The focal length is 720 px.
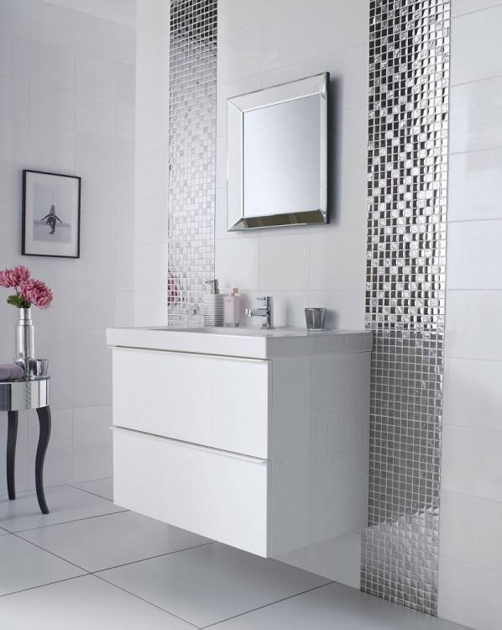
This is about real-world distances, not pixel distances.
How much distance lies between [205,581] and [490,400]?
3.98 feet

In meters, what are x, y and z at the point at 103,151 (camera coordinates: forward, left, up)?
(4.16, 0.85, 0.94)

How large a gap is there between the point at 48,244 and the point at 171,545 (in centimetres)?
180

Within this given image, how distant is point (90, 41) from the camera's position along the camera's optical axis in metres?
4.07

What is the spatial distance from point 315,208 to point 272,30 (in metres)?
0.78

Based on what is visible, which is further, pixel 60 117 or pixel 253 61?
pixel 60 117

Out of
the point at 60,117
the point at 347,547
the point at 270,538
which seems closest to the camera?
the point at 270,538

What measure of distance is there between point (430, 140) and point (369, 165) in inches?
9.9

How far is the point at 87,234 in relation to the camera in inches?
161

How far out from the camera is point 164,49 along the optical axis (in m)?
3.38

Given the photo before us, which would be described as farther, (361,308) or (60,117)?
(60,117)

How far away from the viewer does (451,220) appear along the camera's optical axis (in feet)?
7.49

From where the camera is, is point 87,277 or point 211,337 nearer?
point 211,337

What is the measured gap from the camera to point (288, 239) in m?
2.82

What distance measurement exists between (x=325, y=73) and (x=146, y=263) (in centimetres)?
133

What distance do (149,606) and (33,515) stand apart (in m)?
1.26

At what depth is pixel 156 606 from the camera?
239 centimetres

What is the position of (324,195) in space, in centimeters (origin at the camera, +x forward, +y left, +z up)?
(262, -27, 43)

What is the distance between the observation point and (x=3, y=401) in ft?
10.8

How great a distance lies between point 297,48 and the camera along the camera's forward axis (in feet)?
9.10

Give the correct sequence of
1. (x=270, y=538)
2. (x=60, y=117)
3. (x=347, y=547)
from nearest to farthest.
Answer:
(x=270, y=538)
(x=347, y=547)
(x=60, y=117)

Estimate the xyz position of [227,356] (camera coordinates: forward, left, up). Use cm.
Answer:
(229, 7, -13)

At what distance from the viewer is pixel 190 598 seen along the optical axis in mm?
2461
